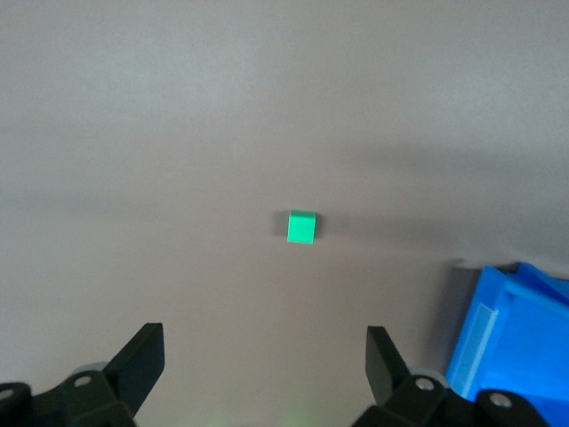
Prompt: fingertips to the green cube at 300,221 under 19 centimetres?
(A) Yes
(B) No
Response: B

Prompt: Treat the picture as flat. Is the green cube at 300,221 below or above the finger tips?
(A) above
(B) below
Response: A

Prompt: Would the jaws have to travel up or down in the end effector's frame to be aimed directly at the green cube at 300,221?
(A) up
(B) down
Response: A

